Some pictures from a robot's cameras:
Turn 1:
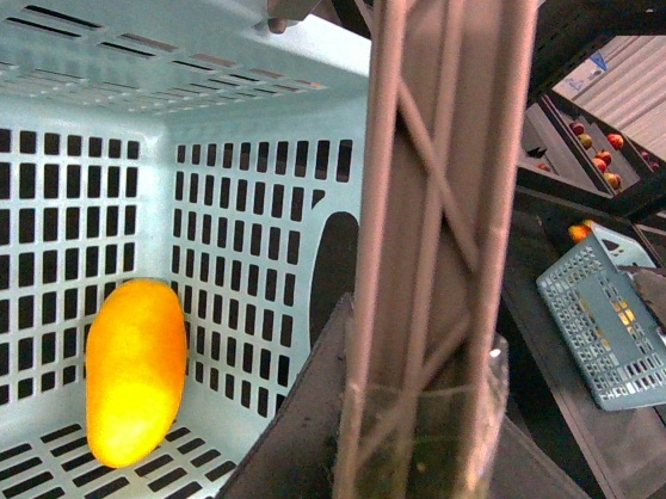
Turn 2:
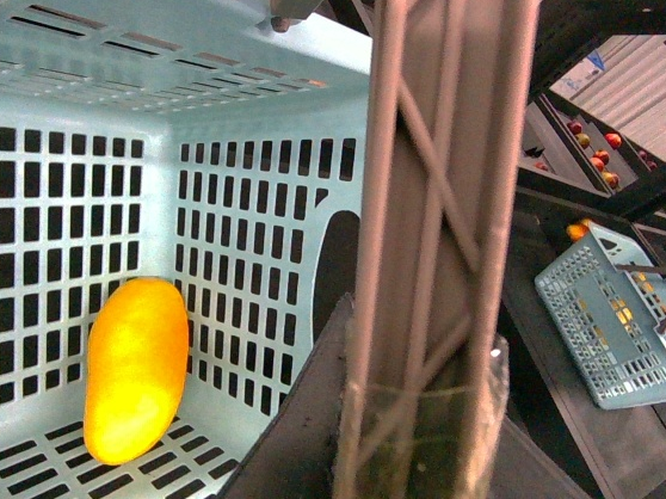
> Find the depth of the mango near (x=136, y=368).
29.0 centimetres
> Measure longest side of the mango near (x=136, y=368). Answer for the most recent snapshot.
11.1 centimetres
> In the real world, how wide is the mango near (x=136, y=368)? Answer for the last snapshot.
6.1 centimetres
